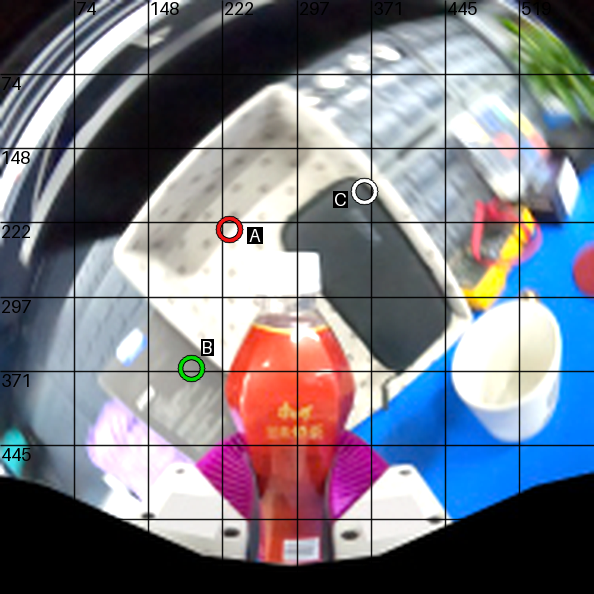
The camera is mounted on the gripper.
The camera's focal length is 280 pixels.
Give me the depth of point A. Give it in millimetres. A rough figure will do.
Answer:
322 mm
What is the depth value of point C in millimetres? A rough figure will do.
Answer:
251 mm
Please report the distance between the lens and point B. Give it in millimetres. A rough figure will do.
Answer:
335 mm
